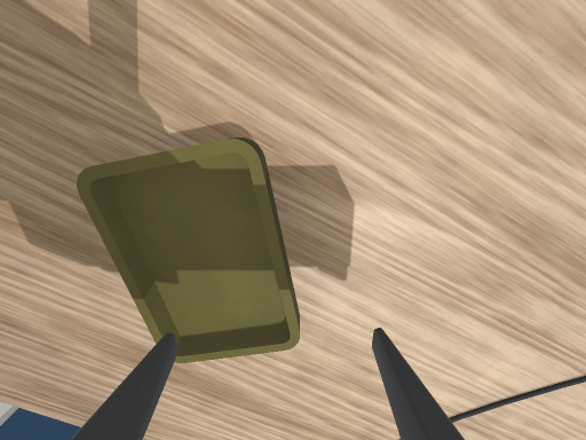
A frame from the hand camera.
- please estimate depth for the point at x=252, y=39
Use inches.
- I'd say 4.6 inches.
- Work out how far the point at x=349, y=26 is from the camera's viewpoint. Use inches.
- It's roughly 4.5 inches from the lens.
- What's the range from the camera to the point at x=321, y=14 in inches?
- Looks like 4.5 inches.
